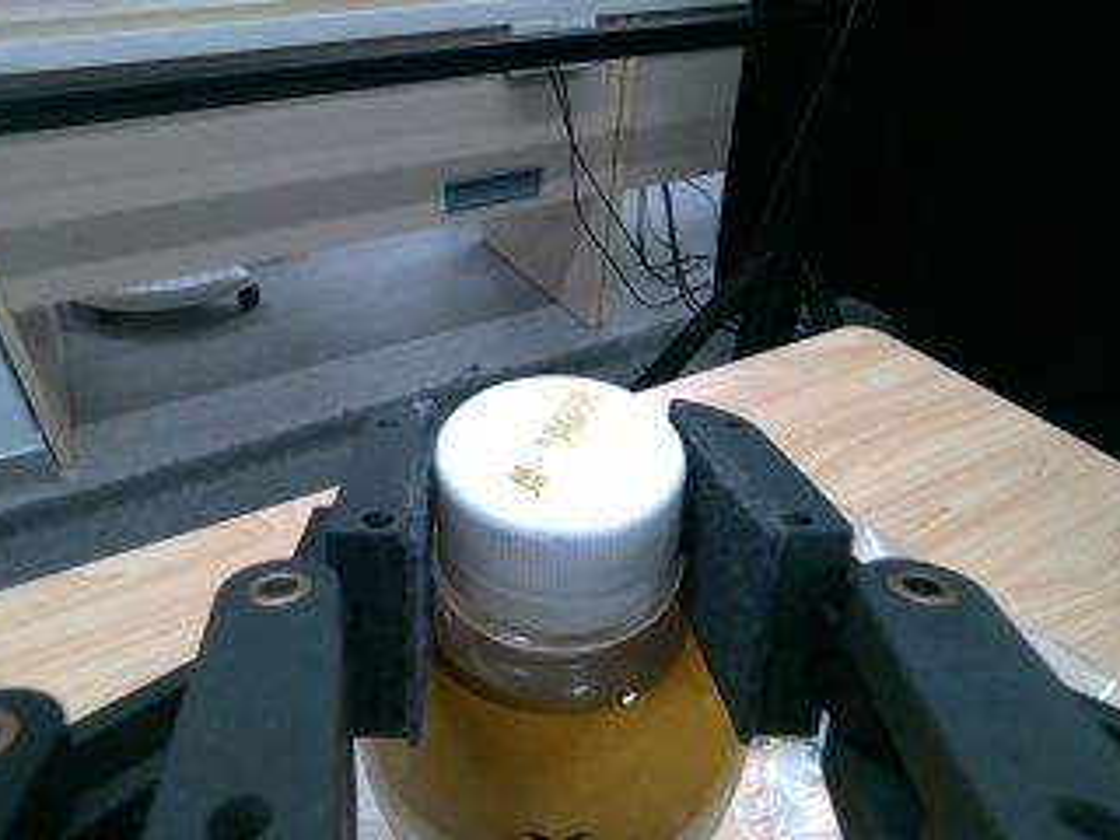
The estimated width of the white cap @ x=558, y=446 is 2.7 centimeters.
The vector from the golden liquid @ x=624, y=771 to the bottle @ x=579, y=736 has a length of 0.7 centimeters.
